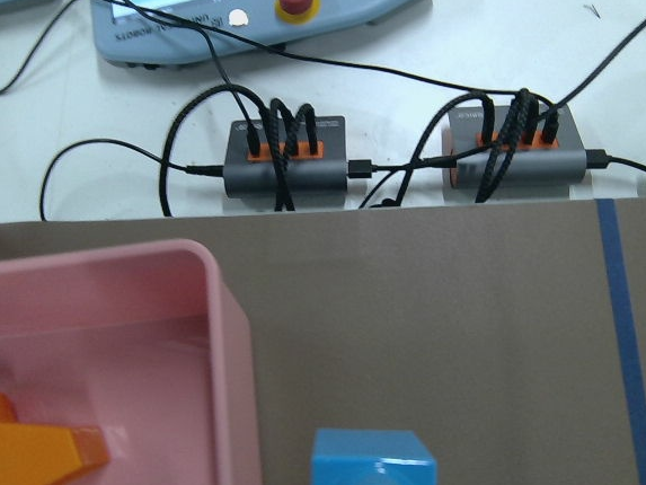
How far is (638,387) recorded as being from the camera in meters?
0.267

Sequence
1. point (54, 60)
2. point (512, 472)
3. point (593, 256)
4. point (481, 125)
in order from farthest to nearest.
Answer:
1. point (54, 60)
2. point (481, 125)
3. point (593, 256)
4. point (512, 472)

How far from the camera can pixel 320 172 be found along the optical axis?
39.2 centimetres

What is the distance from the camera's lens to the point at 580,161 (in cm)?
37.9

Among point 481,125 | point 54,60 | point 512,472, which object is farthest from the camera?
point 54,60

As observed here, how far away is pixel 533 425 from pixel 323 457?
170 mm

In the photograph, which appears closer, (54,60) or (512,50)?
(512,50)

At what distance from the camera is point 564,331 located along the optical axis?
278 millimetres

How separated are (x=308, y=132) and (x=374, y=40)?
13.6 cm

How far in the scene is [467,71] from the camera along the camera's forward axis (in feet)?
1.462

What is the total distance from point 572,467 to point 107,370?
0.812ft

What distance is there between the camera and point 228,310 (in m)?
0.211

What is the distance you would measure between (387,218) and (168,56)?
0.837 feet

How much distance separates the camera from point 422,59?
45.2 centimetres

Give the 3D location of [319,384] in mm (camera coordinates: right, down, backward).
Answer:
(-2, 75, -277)

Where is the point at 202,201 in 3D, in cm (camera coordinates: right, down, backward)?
(-9.9, -3.4, -42.8)

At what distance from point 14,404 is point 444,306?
9.41 inches

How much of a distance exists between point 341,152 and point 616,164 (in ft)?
0.713

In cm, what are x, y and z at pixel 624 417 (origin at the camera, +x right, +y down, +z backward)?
(15.3, 8.9, -26.4)

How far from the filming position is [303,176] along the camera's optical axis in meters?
0.392

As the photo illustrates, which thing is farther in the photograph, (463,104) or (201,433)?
(463,104)

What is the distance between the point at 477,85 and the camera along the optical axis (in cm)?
44.1

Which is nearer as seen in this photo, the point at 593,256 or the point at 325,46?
the point at 593,256
